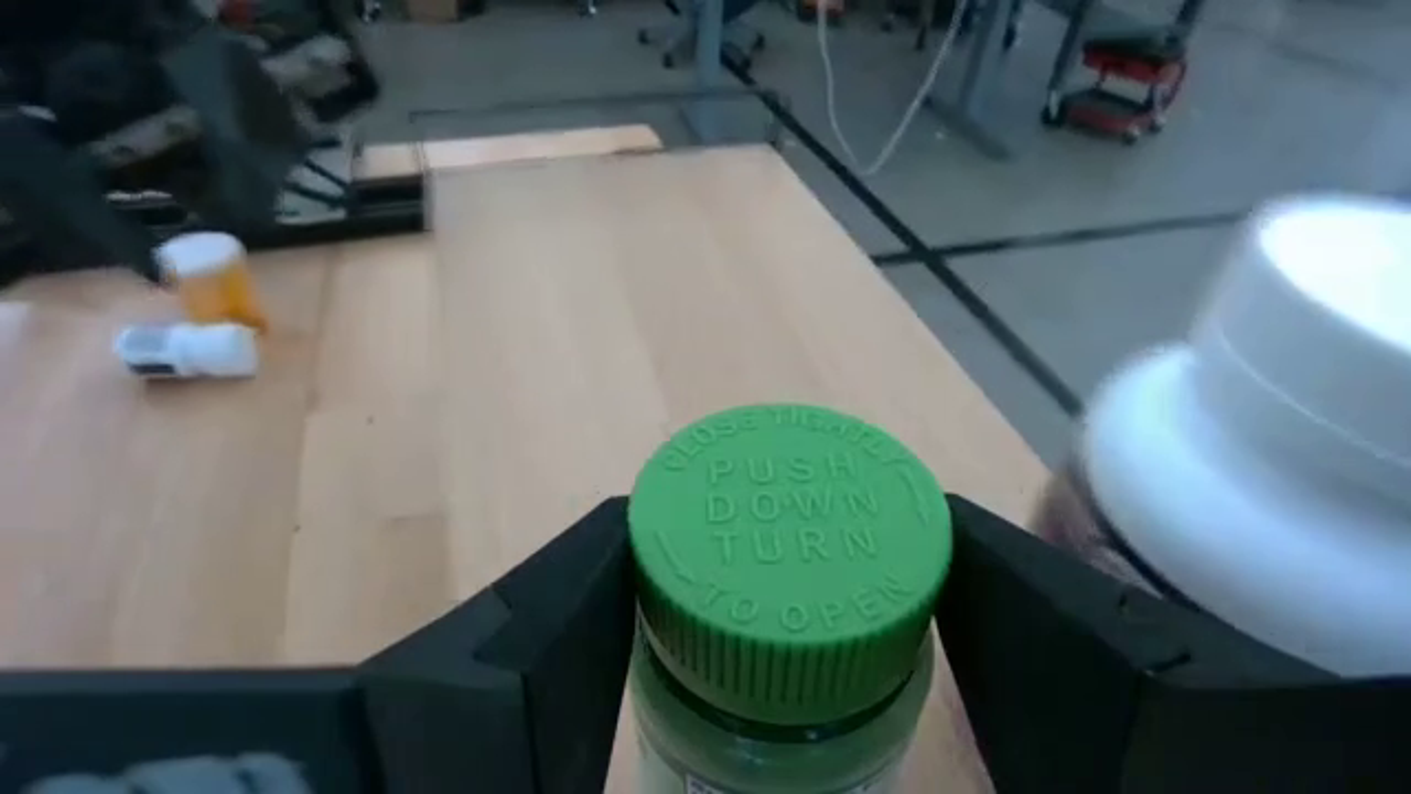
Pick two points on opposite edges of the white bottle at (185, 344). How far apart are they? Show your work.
Actual span ≈ 3.3 cm
Opposite edges: (185, 322), (187, 375)
Span in pixels = √((187 - 185)² + (375 - 322)²) = 53 px
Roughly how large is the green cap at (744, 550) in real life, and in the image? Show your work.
Actual span ≈ 4.1 cm
Opposite edges: (628, 513), (931, 610)
Span in pixels = √((931 - 628)² + (610 - 513)²) = 318 px
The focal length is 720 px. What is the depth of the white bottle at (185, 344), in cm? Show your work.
Depth = focal length · actual span / span in pixels = 720 · 3.3 / 53 = 44.8 cm
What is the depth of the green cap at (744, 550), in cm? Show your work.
Depth = focal length · actual span / span in pixels = 720 · 4.1 / 318 = 9.3 cm
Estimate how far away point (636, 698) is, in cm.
10.5
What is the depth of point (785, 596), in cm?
8.8
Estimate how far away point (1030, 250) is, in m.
2.294
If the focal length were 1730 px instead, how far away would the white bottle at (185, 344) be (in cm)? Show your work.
Depth = focal length · actual span / span in pixels = 1730 · 3.3 / 53 = 107.7 cm
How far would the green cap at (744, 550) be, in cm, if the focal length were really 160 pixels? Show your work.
Depth = focal length · actual span / span in pixels = 160 · 4.1 / 318 = 2.1 cm
